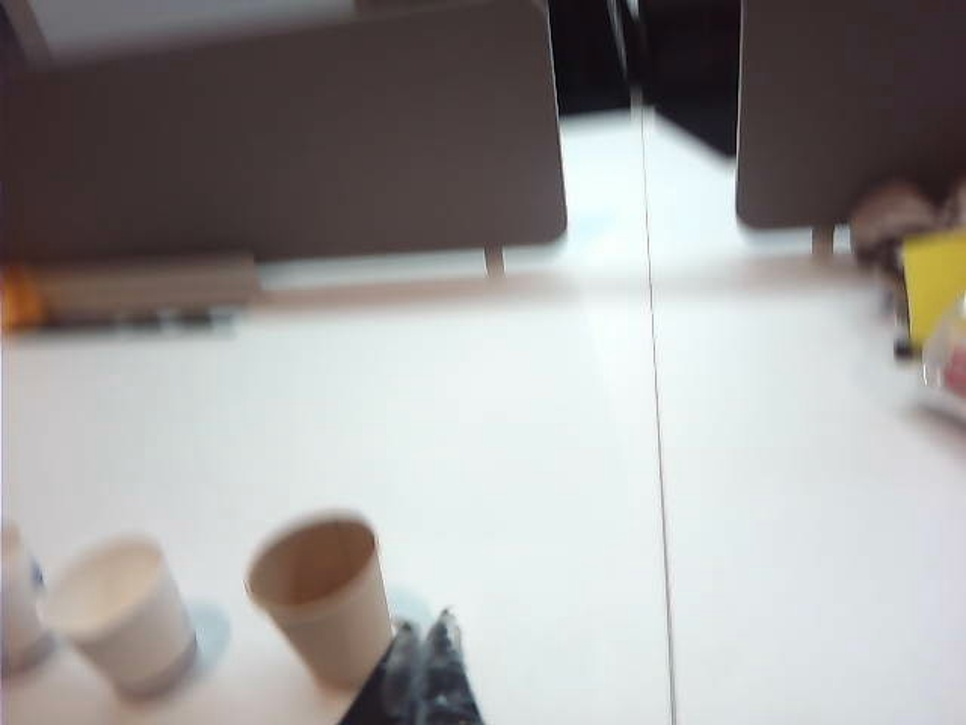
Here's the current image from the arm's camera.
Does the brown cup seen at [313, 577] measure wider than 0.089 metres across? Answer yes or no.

No

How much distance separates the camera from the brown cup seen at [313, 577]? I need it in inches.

17.2

